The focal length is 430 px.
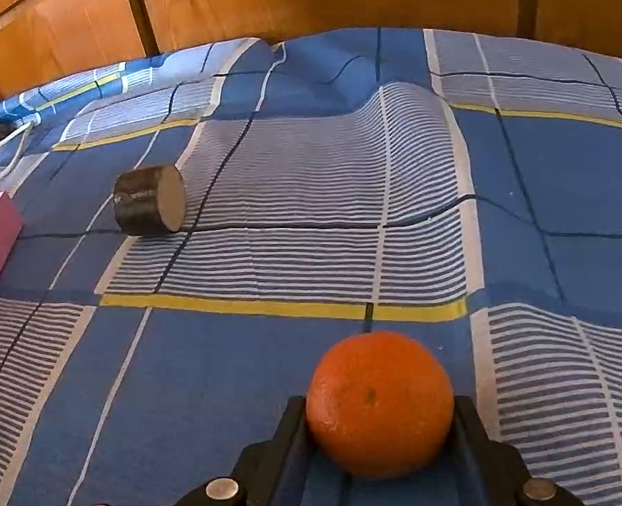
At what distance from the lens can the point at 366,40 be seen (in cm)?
32.2

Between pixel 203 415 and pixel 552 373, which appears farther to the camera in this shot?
pixel 203 415

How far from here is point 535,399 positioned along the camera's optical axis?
0.102m

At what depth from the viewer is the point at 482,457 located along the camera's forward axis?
0.265 feet

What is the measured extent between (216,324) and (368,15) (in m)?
0.333

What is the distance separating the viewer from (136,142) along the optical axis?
0.979 ft

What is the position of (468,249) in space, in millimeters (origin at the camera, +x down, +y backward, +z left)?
(-2, -144, -55)

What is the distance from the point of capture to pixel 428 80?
10.70 inches

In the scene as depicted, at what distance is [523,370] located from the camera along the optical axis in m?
0.109

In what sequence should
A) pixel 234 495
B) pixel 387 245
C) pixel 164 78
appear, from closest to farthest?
pixel 234 495, pixel 387 245, pixel 164 78

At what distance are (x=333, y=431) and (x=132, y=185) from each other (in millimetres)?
155

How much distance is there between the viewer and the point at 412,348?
0.104m

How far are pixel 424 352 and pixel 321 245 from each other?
0.085 meters

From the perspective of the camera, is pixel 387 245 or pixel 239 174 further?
pixel 239 174

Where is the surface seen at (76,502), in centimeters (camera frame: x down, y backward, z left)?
(8.1, -11.3, 8.5)

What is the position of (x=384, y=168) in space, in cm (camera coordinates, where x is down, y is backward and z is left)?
(-4.2, -20.6, -3.5)

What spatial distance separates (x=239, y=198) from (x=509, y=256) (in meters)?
0.136

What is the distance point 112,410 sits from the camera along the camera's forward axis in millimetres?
140

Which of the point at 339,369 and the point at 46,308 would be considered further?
the point at 46,308

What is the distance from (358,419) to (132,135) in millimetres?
293

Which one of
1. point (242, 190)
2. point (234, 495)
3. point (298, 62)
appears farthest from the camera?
point (298, 62)

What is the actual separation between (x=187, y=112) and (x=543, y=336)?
0.281m

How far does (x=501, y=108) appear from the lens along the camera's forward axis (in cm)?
23.9
